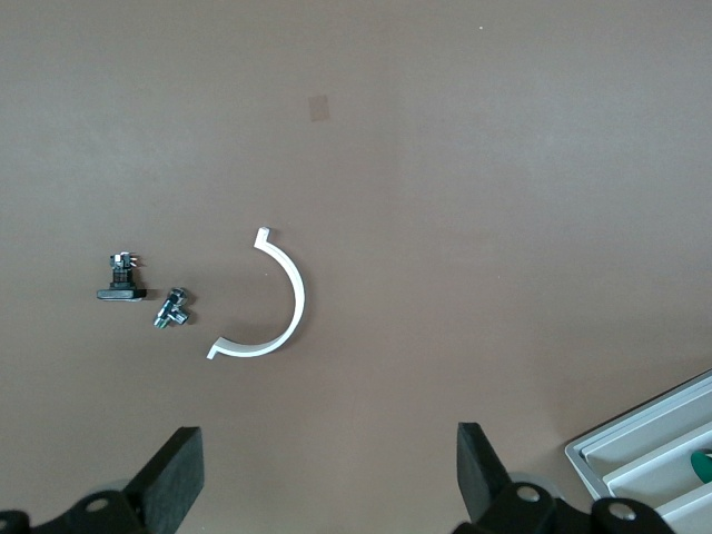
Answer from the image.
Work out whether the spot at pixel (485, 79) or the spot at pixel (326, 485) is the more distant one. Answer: The spot at pixel (326, 485)
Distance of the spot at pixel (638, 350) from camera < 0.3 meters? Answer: No
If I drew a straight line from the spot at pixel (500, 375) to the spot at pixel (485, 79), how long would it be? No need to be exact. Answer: 0.38 meters
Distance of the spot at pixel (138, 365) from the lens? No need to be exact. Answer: 0.61 meters
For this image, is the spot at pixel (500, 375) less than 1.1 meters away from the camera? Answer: Yes
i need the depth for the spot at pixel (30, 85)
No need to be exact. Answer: 0.55 meters
